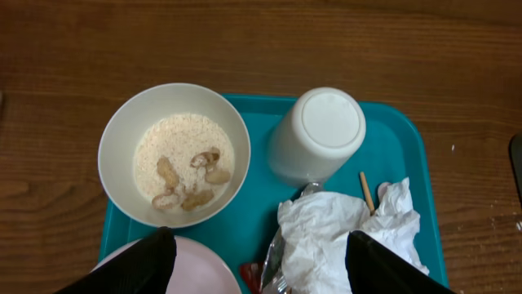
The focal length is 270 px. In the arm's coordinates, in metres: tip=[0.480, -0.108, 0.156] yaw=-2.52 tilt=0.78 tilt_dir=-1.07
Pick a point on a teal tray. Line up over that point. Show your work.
Teal tray: pixel (236, 233)
Spot straight below the gripper: (238, 237)
Error right in the picture ≈ -0.002 m
Error up in the picture ≈ 0.004 m
Picture right, in the arm's axes = (cos(yaw), sin(yaw)) = (cos(-2.52), sin(-2.52)) = (-0.813, -0.582)
Picture up, in the arm's axes = (-sin(yaw), cos(yaw)) = (0.582, -0.813)
Move = error right × picture right + error up × picture up = -0.002 × (-0.813, -0.582) + 0.004 × (0.582, -0.813) = (0.004, -0.002) m
Goal = tip + move = (0.480, -0.108) + (0.004, -0.002) = (0.484, -0.110) m
Length of the move = √(0.004² + (-0.002)²) = 0.004 m
Lined up to begin with (within 0.02 m)? 0.004 < 0.02, so yes
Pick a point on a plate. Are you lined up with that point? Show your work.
Plate: pixel (201, 273)
Spot straight below the gripper: (238, 237)
Error right in the picture ≈ -0.030 m
Error up in the picture ≈ -0.028 m
Picture right, in the arm's axes = (cos(yaw), sin(yaw)) = (cos(-2.52), sin(-2.52)) = (-0.813, -0.582)
Picture up, in the arm's axes = (-sin(yaw), cos(yaw)) = (0.582, -0.813)
Move = error right × picture right + error up × picture up = -0.030 × (-0.813, -0.582) + (-0.028) × (0.582, -0.813) = (0.008, 0.040) m
Goal = tip + move = (0.480, -0.108) + (0.008, 0.040) = (0.488, -0.068) m
Length of the move = √(0.008² + 0.040²) = 0.041 m
Lined up (within 0.02 m)? 0.041 ≥ 0.02, so no
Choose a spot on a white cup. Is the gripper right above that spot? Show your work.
White cup: pixel (318, 135)
Spot straight below the gripper: (238, 237)
Error right in the picture ≈ 0.050 m
Error up in the picture ≈ 0.070 m
Picture right, in the arm's axes = (cos(yaw), sin(yaw)) = (cos(-2.52), sin(-2.52)) = (-0.813, -0.582)
Picture up, in the arm's axes = (-sin(yaw), cos(yaw)) = (0.582, -0.813)
Move = error right × picture right + error up × picture up = 0.050 × (-0.813, -0.582) + 0.070 × (0.582, -0.813) = (0.000, -0.086) m
Goal = tip + move = (0.480, -0.108) + (0.000, -0.086) = (0.480, -0.194) m
Length of the move = √(0.000² + (-0.086)²) = 0.086 m
Lined up (within 0.02 m)? 0.086 ≥ 0.02, so no
